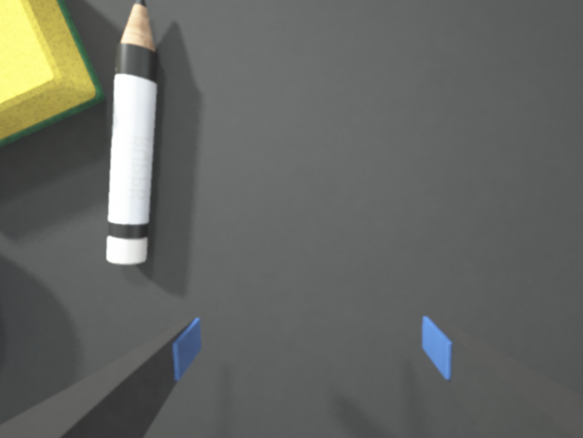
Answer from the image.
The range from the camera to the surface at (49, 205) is 18.4 cm.
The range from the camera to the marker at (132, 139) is 15.9 cm.
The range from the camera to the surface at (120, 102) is 15.7 cm.
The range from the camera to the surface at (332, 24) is 16.2 cm.
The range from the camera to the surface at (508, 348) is 17.0 cm.
